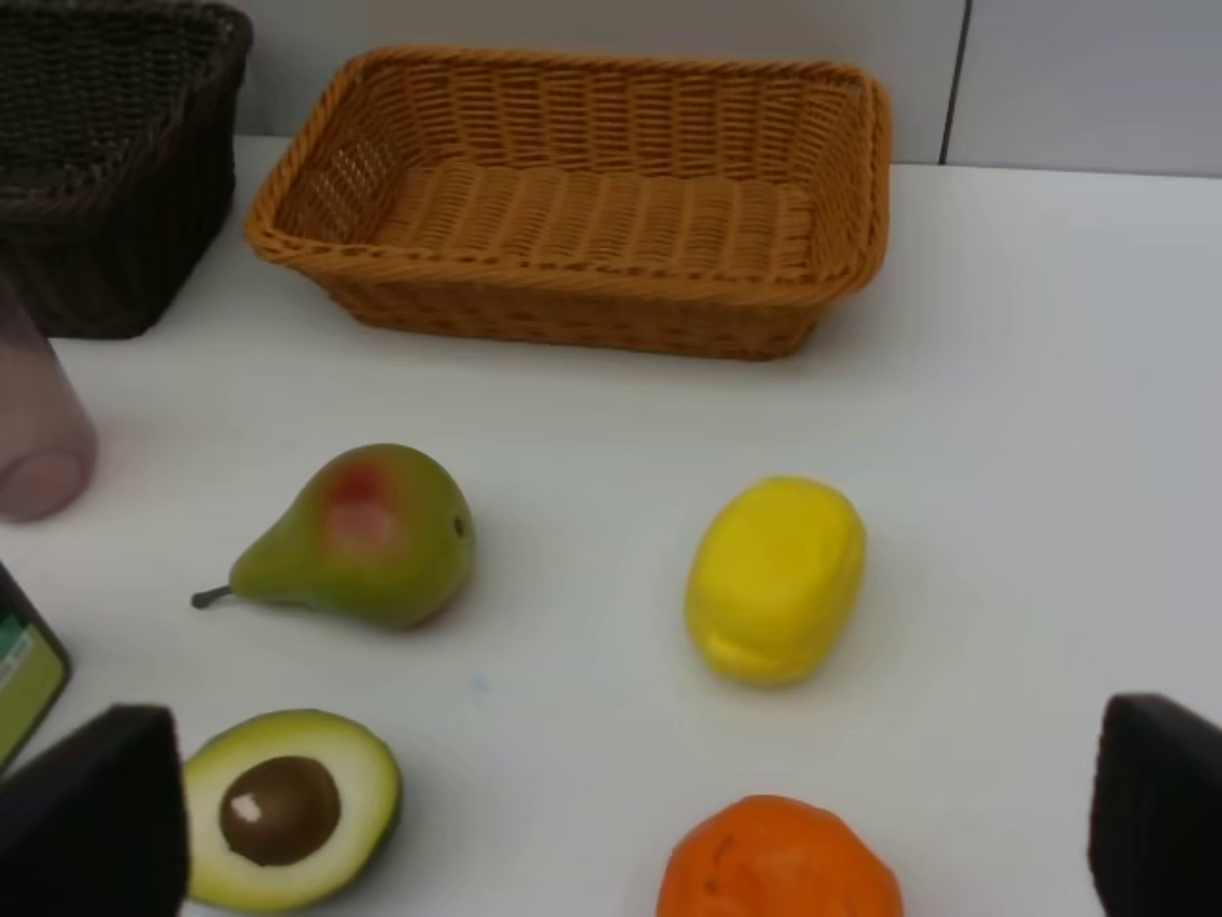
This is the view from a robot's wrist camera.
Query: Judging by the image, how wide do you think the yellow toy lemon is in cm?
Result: 6.0
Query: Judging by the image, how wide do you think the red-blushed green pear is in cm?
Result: 7.6
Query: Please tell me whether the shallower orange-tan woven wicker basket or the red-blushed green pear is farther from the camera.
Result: shallower orange-tan woven wicker basket
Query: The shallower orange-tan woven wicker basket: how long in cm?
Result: 29.6
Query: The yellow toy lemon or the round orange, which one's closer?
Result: round orange
